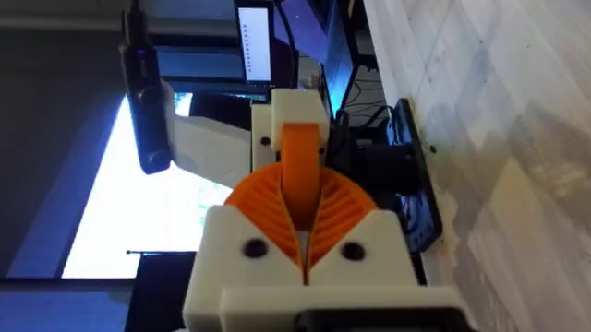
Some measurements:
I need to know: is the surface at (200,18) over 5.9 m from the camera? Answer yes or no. no
